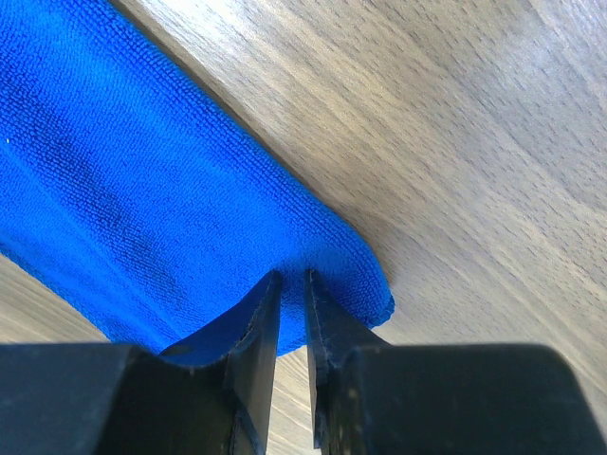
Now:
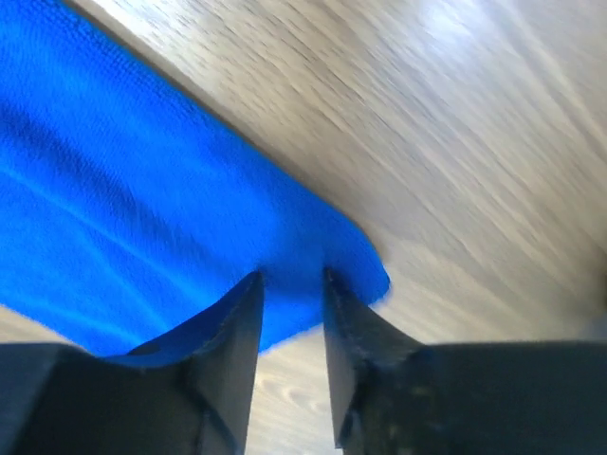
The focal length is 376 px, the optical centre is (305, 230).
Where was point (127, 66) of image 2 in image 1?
moved
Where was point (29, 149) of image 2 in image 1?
[136, 50]
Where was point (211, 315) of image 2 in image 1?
on the gripper
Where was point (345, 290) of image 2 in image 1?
on the gripper
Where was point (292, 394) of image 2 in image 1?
hidden
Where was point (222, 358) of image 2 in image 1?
on the gripper
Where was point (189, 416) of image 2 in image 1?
on the gripper
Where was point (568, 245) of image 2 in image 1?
out of view
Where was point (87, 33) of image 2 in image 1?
moved
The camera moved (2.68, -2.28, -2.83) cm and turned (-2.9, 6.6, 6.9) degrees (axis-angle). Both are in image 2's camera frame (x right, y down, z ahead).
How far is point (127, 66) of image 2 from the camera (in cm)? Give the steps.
In image 1: it moved, so can't triangulate
Depth by eye ≈ 10.3 cm
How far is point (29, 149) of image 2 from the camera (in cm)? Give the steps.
In image 1: (136, 50)
Lens distortion: small
Corrected for the turn = (136, 50) rotated by (2.9, -6.6, -6.9) degrees = (51, 40)
Disparity in y = 40 - 149 = -109 px
Pixels from centre = 40 - 230 = -190 px
Depth = (focal length × move down - pixels from centre × move ahead) / disparity = (376 × (-2.28) - (-190) × (-2.83)) / (-109) = (-857.28 - 537.7) / (-109) = -1394.98 / (-109) = 12.8 cm
